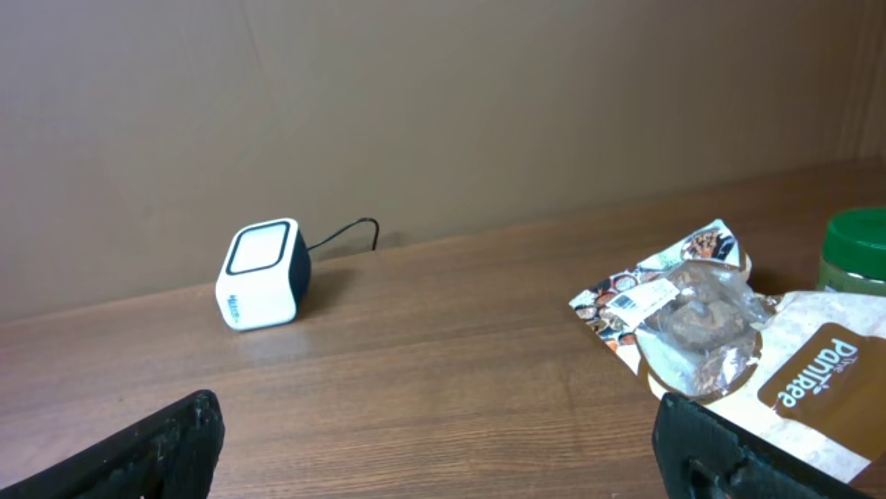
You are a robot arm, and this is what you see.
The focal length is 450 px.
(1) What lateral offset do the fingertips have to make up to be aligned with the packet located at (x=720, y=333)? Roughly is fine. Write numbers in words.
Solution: right: twenty centimetres
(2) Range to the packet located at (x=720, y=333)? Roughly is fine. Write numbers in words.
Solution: thirty-two centimetres
